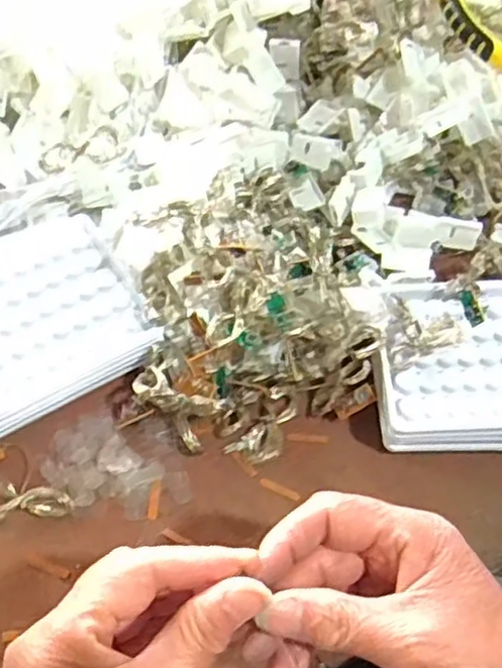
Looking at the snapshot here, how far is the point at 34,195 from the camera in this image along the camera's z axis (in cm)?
38.1

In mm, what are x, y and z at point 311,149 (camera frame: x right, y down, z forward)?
(38, -116, 456)

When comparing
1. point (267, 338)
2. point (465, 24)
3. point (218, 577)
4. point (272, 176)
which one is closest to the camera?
point (218, 577)

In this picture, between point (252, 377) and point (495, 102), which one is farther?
point (495, 102)

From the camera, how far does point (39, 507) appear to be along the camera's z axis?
1.110ft

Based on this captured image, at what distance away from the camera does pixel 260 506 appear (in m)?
0.351

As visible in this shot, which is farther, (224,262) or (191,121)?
(191,121)

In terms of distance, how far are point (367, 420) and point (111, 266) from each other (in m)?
0.166

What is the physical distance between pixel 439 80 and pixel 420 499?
287mm

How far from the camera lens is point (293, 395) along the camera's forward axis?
1.268ft

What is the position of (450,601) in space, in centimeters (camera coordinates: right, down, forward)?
(7.0, 9.3, 23.8)

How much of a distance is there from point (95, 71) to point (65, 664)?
0.365m

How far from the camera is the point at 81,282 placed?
1.275 ft

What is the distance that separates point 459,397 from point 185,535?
15.8 cm

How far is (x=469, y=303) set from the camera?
0.380 metres

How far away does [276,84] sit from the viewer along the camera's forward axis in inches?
17.92

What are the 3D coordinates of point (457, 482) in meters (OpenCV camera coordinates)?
(0.109, 0.079, 0.368)

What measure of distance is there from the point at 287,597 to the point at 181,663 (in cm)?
4.5

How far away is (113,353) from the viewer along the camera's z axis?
0.372 meters

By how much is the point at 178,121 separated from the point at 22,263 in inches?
5.17

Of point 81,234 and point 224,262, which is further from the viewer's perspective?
point 81,234

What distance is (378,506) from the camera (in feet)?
0.851

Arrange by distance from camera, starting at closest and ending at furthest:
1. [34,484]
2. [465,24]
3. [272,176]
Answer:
[34,484] < [272,176] < [465,24]
